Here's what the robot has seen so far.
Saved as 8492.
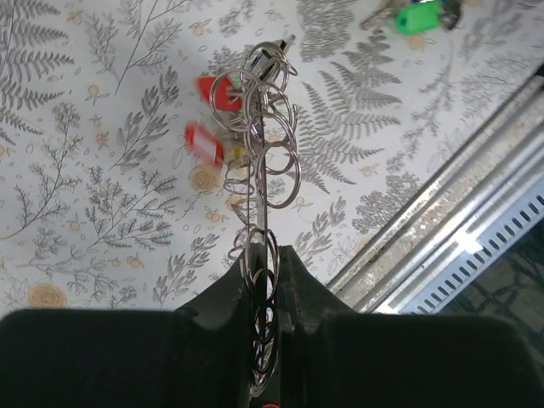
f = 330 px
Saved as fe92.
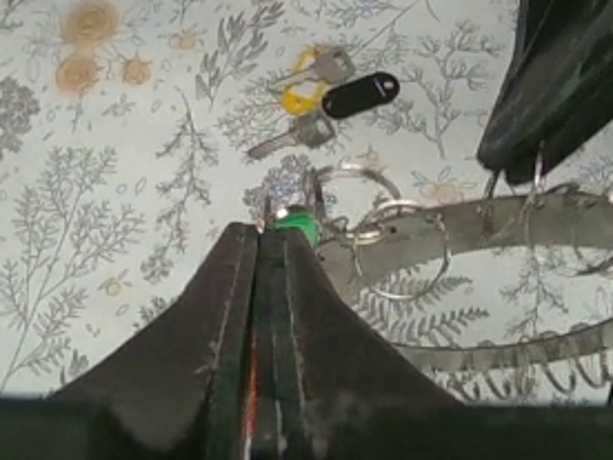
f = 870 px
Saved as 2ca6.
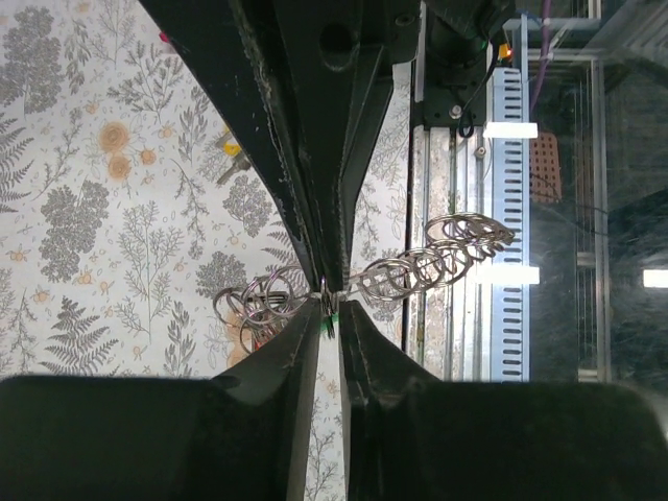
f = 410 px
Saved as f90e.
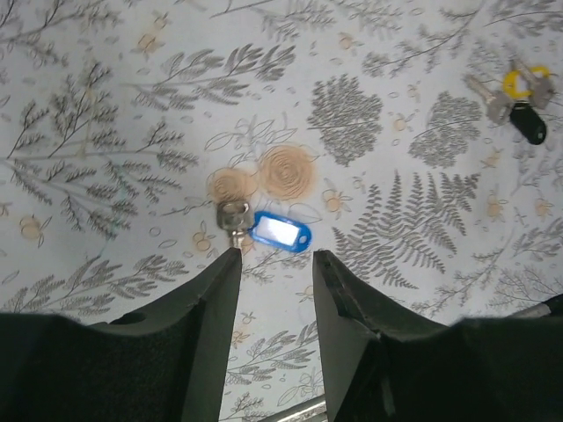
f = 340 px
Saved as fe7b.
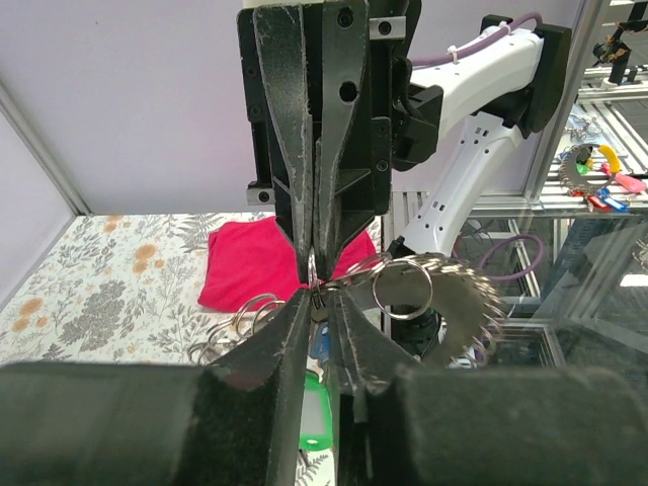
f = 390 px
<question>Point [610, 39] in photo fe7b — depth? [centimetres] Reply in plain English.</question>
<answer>Judging by eye, point [610, 39] in photo fe7b is 102.2 cm from the camera.</answer>
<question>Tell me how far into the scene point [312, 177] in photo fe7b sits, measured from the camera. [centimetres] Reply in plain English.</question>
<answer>Looking through the camera, point [312, 177] in photo fe7b is about 15.2 cm away.</answer>
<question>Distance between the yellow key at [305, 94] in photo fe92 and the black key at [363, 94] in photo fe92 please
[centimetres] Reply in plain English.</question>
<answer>The straight-line distance between the yellow key at [305, 94] in photo fe92 and the black key at [363, 94] in photo fe92 is 3.5 cm.</answer>
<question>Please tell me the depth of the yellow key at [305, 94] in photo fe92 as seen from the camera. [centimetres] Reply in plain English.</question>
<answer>Measured from the camera, the yellow key at [305, 94] in photo fe92 is 52.4 cm away.</answer>
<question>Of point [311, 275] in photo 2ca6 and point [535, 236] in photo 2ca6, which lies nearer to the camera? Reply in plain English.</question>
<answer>Checking point [311, 275] in photo 2ca6 against point [535, 236] in photo 2ca6, the one with less depth is point [311, 275] in photo 2ca6.</answer>
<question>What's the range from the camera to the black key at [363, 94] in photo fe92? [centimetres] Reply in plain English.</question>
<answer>Seen from the camera, the black key at [363, 94] in photo fe92 lies at a depth of 51.6 cm.</answer>
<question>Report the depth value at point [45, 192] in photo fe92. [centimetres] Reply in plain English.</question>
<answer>Looking through the camera, point [45, 192] in photo fe92 is about 50.9 cm away.</answer>
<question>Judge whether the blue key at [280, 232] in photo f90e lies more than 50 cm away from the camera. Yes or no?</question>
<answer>No.</answer>
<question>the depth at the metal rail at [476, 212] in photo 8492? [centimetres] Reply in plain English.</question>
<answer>The distance from the camera to the metal rail at [476, 212] in photo 8492 is 35.7 cm.</answer>
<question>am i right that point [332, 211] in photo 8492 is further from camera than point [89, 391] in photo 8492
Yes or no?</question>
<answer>Yes.</answer>
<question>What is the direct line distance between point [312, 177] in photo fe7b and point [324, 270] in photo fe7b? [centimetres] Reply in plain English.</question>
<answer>Between point [312, 177] in photo fe7b and point [324, 270] in photo fe7b, the distance is 3.9 cm.</answer>
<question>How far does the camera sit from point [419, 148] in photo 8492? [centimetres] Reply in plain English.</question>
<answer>The distance from the camera to point [419, 148] in photo 8492 is 32.8 cm.</answer>
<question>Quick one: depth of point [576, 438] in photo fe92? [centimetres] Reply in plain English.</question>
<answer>The distance between the camera and point [576, 438] in photo fe92 comes out to 3.4 cm.</answer>
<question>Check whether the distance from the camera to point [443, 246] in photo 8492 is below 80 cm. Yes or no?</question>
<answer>Yes.</answer>
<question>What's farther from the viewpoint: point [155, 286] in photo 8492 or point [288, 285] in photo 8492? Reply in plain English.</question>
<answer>Looking at point [155, 286] in photo 8492 and point [288, 285] in photo 8492, the one further back is point [155, 286] in photo 8492.</answer>
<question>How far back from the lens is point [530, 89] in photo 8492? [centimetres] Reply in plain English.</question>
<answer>From where the picture was taken, point [530, 89] in photo 8492 is about 31.7 cm away.</answer>
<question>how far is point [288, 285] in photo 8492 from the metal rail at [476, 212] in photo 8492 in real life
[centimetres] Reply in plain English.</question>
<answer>From the metal rail at [476, 212] in photo 8492 to point [288, 285] in photo 8492 it is 34.2 cm.</answer>
